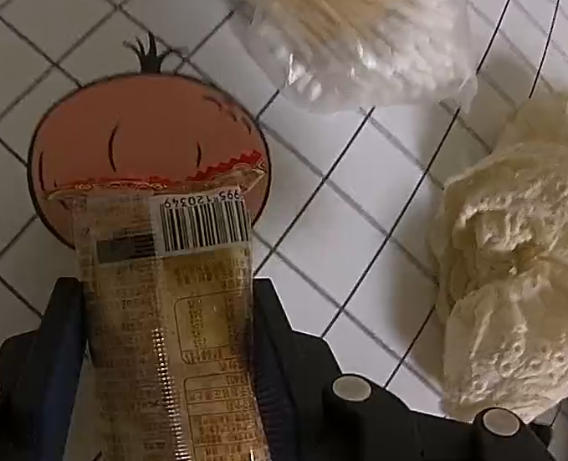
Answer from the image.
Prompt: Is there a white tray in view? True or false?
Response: false

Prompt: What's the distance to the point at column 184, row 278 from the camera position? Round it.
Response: Roughly 4 inches from the viewpoint.

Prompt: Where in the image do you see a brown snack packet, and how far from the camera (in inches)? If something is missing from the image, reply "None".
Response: column 175, row 299, 4 inches

